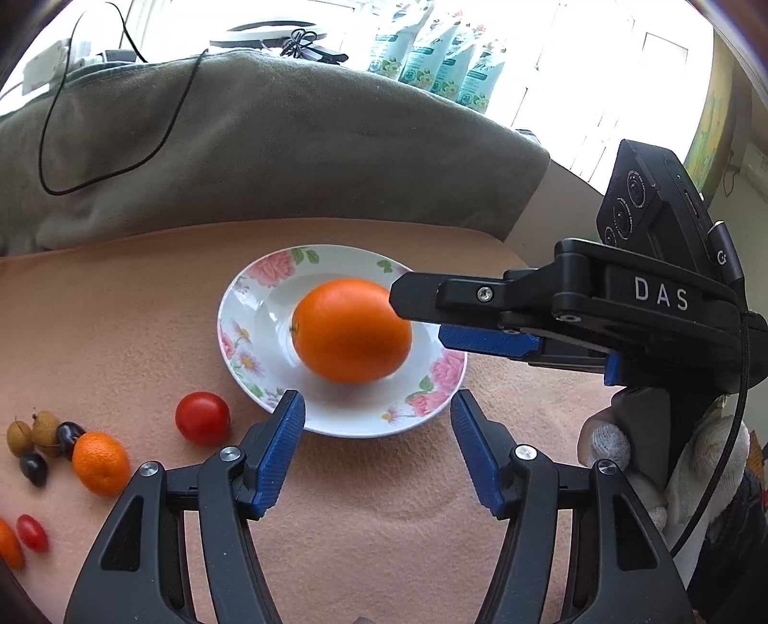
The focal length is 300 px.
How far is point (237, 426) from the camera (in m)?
0.155
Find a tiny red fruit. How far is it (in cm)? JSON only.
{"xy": [201, 412], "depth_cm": 13.2}
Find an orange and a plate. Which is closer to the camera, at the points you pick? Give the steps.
Orange: pixel (348, 334), depth ≈ 15.0 cm
Plate: pixel (257, 306), depth ≈ 20.3 cm
Comparison: 15.0 < 20.3
Closer to the camera: orange
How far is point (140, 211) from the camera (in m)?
0.198
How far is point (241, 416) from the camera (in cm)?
16.0
